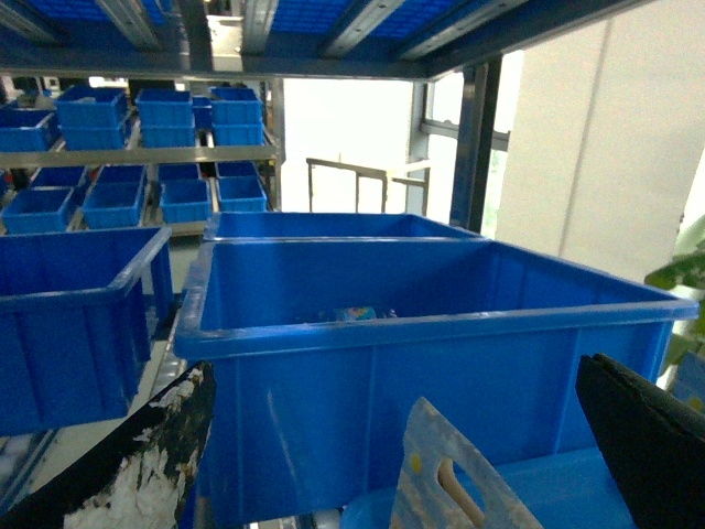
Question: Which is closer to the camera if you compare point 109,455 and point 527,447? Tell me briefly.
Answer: point 109,455

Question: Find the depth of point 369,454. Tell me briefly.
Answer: Its depth is about 35.9 cm.

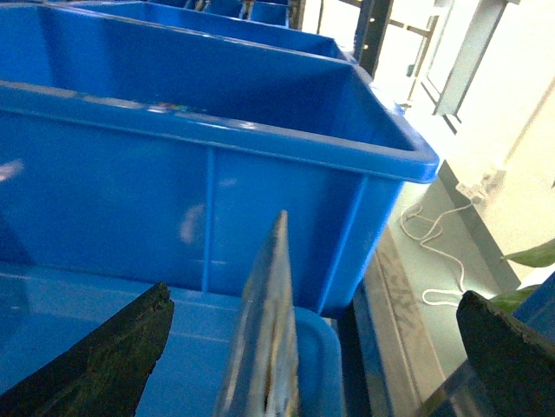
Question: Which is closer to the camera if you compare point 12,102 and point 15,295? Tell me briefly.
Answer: point 12,102

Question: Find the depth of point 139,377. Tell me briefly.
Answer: Its depth is about 8.4 cm.

